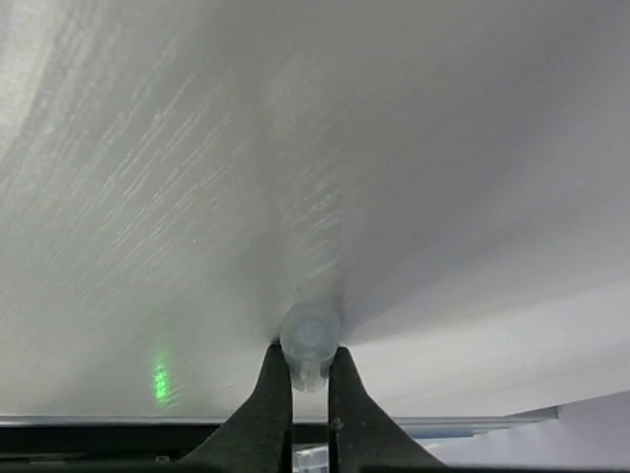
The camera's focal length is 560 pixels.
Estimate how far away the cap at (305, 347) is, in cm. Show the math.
Actual size ~ 1.3 cm
Opposite edges: (282, 347), (337, 347)
Size in pixels = 337 - 282 = 55 px
Distance from the camera = focal length * actual size / size in pixels = 560 * 1.3 / 55 = 13.2 cm
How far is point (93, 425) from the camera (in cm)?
23.2
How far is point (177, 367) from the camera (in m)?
0.164
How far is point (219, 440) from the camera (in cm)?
8.5
